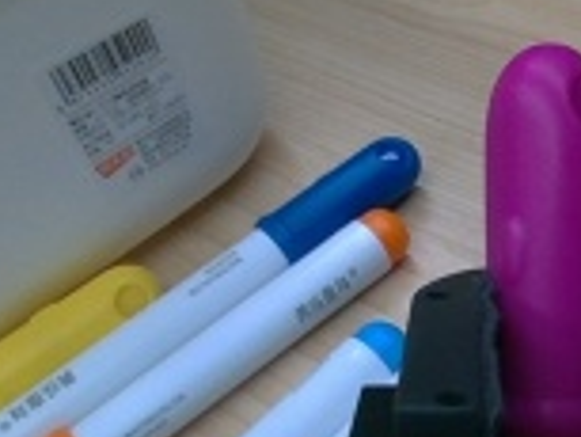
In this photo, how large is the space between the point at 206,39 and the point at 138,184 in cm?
3.8

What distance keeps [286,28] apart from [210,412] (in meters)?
0.146

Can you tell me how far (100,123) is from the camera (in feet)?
0.652

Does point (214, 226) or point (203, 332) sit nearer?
point (203, 332)

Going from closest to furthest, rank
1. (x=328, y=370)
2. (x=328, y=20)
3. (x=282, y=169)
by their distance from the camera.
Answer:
(x=328, y=370), (x=282, y=169), (x=328, y=20)

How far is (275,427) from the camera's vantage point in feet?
0.569

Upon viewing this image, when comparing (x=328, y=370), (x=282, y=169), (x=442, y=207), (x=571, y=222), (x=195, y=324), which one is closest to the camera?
(x=571, y=222)

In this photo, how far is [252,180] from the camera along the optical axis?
0.247 meters

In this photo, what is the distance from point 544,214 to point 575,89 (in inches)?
0.63

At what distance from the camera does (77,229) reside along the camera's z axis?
0.689ft

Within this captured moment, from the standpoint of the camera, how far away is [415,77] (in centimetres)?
26.1

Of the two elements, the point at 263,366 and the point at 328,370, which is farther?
the point at 263,366

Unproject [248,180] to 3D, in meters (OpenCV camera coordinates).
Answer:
(-0.011, -0.011, 0.247)

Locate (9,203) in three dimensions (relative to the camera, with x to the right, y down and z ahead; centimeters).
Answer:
(-5.8, -0.3, 19.6)

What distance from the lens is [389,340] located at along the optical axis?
0.181 meters

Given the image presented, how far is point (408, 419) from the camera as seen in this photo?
2.76 inches

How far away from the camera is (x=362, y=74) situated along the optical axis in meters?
0.268

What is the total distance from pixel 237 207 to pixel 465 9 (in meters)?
0.106

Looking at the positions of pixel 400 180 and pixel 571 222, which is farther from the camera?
pixel 400 180

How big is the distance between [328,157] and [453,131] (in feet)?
0.122

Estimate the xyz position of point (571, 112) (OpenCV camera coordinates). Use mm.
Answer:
(33, -13, 93)

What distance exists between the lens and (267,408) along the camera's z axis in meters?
0.194

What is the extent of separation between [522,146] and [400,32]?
191 millimetres
